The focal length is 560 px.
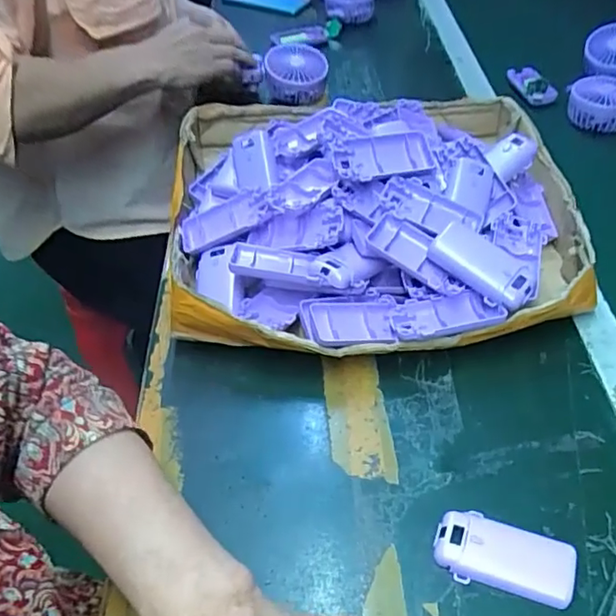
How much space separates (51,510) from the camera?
312 millimetres

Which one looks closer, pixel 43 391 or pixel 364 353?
pixel 43 391

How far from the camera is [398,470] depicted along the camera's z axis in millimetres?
422

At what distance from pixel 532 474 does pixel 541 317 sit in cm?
13.8

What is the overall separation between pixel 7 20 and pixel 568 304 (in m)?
0.63

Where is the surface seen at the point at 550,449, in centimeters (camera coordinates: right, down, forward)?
(19.5, 11.5, 42.3)

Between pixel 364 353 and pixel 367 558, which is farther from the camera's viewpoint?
pixel 364 353

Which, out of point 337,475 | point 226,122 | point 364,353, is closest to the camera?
point 337,475

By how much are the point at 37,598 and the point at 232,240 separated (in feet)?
1.21

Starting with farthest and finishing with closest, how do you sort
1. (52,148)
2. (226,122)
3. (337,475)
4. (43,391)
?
(52,148) → (226,122) → (337,475) → (43,391)

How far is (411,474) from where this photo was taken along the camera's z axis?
41.6 centimetres

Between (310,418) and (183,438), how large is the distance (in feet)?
0.34

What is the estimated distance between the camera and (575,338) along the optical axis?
0.50m

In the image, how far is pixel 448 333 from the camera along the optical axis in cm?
46.7

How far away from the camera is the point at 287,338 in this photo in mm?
470

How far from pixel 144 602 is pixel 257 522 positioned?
14.1 centimetres

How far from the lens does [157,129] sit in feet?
2.99

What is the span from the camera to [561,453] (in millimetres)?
421

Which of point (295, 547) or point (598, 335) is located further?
point (598, 335)

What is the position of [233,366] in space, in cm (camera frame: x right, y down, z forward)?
(-6.4, 5.6, 51.1)

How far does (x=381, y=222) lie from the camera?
1.700 ft

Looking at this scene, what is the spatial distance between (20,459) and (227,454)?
15.3cm

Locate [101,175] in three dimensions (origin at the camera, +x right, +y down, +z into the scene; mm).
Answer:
(-304, -189, 916)
